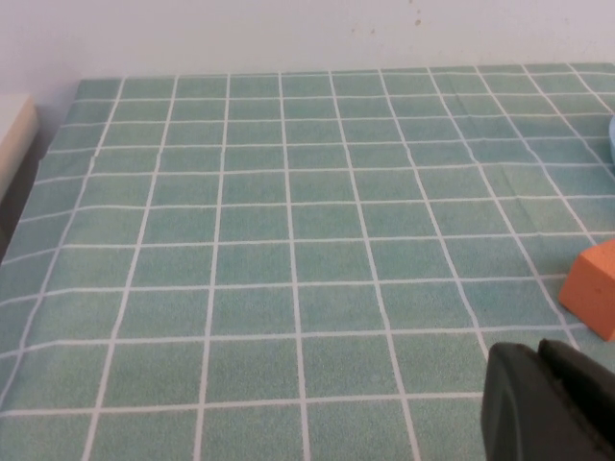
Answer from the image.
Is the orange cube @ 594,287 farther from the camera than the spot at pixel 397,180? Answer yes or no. No
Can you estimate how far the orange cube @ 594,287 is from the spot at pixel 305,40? 0.363 m
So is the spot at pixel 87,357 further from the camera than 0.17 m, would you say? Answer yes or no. Yes
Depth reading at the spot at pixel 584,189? 0.427 m
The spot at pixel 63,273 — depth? 0.352 m
